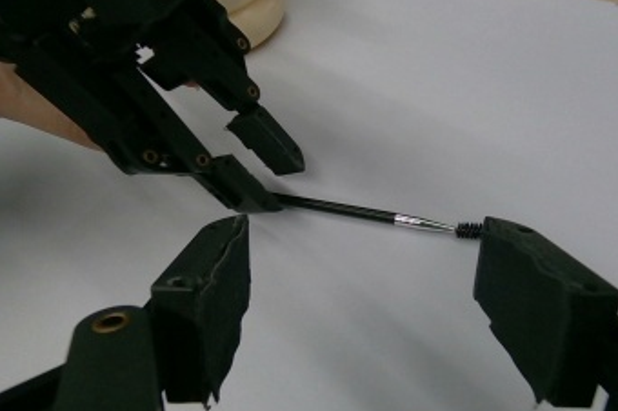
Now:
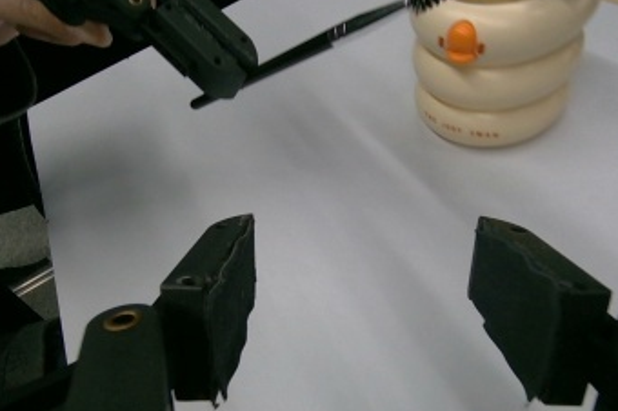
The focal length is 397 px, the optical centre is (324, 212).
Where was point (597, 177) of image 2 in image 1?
[306, 62]
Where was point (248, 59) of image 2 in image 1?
moved
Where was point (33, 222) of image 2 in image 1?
out of view
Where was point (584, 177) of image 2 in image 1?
[297, 64]
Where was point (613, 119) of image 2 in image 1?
[324, 20]
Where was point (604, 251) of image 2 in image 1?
[304, 112]
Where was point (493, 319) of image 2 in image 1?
on the gripper
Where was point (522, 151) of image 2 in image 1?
[254, 55]
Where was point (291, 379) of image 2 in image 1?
[39, 273]
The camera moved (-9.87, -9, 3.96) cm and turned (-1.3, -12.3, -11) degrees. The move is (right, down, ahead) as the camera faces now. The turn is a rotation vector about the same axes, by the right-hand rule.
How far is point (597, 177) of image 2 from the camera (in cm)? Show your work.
Match in image 1: (306, 62)
Lens distortion: small
With the camera's turn undone = (306, 62) rotated by (1.3, 12.3, 11) degrees = (423, 56)
Shift in x = 423 - 597 = -174 px
Pixels from centre = 423 - 324 = 99 px
Depth = (focal length * move right - pixels from centre * move ahead) / shift = (397 * (-9.87) - 99 * 3.96) / (-174) = (-3918.39 - 392.04) / (-174) = -4310.43 / (-174) = 24.8 cm
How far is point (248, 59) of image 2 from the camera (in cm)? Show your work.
Match in image 1: it moved, so can't triangulate
Depth by eye: about 16.4 cm
